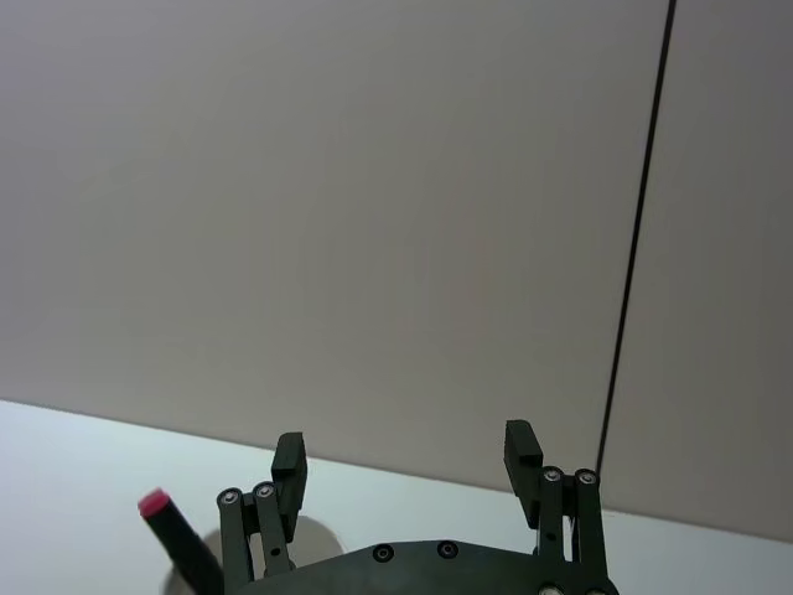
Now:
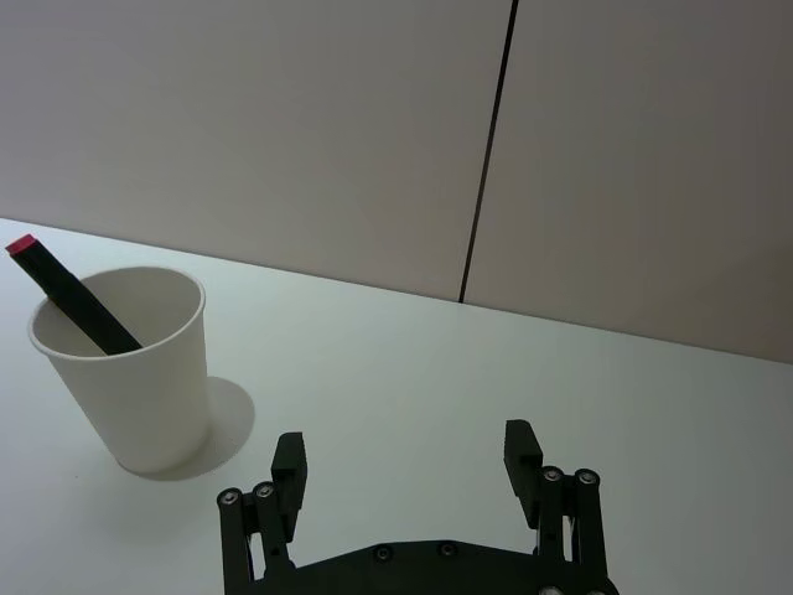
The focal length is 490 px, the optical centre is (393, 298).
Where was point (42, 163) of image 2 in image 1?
[149, 366]
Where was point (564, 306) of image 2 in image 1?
[729, 518]
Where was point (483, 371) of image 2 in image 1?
out of view
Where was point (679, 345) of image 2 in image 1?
out of view
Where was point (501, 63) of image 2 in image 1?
[633, 264]
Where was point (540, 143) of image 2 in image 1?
[684, 340]
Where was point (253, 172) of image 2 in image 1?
[361, 374]
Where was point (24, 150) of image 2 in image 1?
[134, 355]
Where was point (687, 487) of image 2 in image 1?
out of view
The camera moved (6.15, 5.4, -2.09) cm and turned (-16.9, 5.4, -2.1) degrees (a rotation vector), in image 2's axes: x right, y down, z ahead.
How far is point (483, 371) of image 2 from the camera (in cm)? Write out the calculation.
In image 1: out of view, so can't triangulate
Depth: about 41.8 cm
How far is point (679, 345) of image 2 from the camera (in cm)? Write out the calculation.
In image 1: out of view, so can't triangulate
Depth: about 45.9 cm
